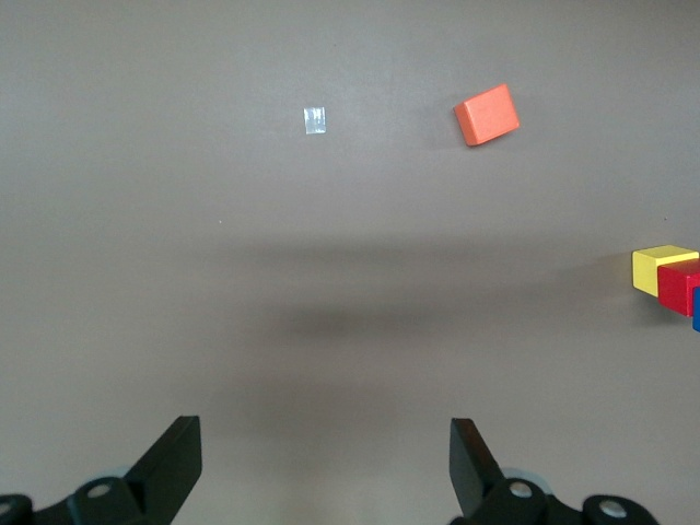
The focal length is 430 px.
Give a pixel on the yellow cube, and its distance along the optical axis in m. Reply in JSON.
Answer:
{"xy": [645, 271], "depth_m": 0.519}

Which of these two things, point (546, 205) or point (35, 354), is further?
point (35, 354)

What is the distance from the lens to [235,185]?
1.709ft

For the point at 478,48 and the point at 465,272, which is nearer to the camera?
the point at 478,48

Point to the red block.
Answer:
(685, 287)

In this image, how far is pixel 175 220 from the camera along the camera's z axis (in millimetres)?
533

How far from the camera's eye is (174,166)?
1.694 ft

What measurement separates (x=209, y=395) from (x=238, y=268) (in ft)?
0.634

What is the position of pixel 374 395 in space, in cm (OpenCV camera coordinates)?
(3.0, 17.9, 59.1)

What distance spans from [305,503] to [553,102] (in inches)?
25.56

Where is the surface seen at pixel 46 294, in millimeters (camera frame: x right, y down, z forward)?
(-409, 37, 560)

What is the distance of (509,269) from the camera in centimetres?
54.3

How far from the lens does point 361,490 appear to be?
63.2 cm

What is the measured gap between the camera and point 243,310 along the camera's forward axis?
22.13 inches

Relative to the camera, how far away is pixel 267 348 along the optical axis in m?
0.575

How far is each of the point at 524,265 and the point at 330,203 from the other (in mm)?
259

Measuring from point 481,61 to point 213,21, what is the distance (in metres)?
0.308

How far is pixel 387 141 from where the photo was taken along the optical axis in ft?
1.661
